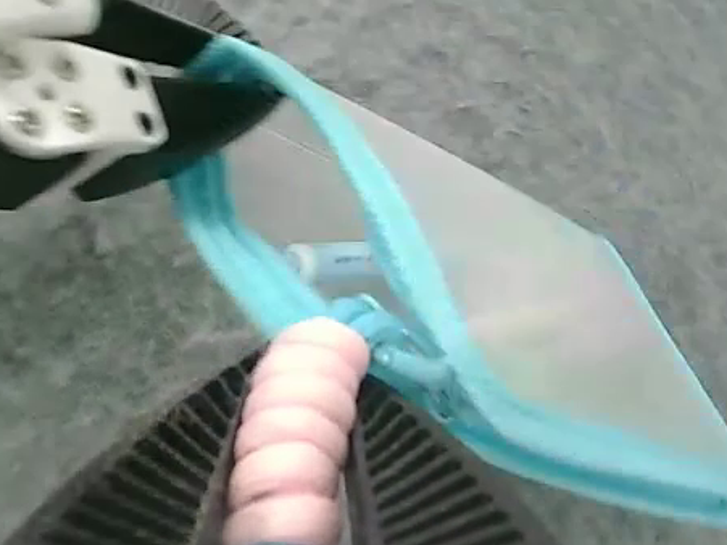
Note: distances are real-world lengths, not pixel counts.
The spot at pixel 418,428 and the spot at pixel 357,358 sit about 2.0 cm from each other.
When the spot at pixel 357,358 and the spot at pixel 700,21 are compared by camera distance, the farther is the spot at pixel 700,21.
The range from the camera to the spot at pixel 33,0 is 13.8 cm.
